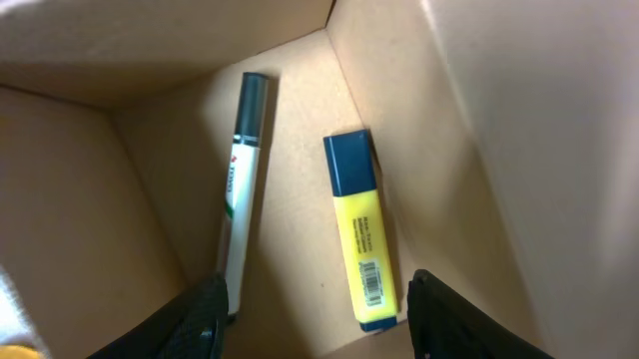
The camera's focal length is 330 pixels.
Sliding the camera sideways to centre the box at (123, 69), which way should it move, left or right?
left
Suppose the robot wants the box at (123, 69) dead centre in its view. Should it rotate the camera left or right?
left
